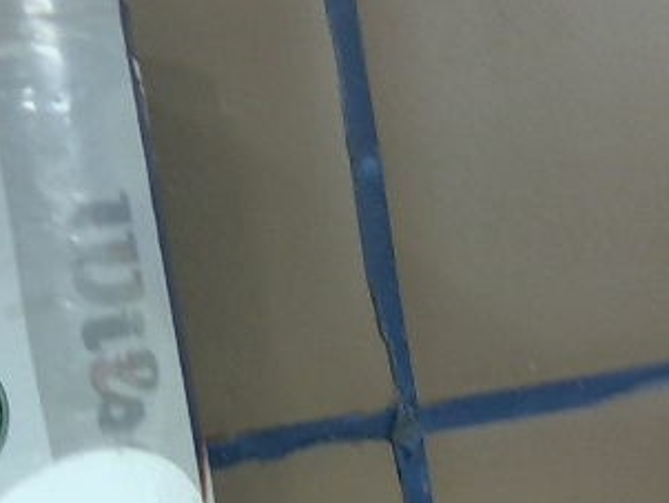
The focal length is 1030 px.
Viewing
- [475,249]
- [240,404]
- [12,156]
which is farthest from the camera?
[475,249]

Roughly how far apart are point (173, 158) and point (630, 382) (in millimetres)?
160

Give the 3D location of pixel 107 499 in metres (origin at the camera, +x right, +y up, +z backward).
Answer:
(-0.048, -0.052, -0.212)

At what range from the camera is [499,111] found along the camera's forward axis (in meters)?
0.328

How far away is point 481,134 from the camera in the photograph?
32.5cm

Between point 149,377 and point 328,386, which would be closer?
point 149,377

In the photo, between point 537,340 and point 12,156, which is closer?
point 12,156

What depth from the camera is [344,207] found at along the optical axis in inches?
12.22

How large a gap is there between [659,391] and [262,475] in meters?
0.132

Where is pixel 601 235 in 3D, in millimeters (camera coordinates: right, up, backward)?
(84, 4, -335)

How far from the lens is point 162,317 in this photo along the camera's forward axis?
23.4cm

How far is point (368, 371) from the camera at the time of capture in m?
0.308

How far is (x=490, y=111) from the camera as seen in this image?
327mm

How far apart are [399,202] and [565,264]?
58mm

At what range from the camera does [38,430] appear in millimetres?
208

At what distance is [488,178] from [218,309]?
3.69 inches

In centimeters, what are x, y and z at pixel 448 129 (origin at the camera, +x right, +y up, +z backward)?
(3.4, 3.7, -32.2)

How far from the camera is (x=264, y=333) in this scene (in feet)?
0.983

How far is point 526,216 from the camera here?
0.328 metres

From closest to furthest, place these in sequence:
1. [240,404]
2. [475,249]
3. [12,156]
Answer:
[12,156] → [240,404] → [475,249]

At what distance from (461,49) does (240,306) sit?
10.5 cm

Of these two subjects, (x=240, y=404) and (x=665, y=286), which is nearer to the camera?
(x=240, y=404)

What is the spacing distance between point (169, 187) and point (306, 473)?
3.64 inches
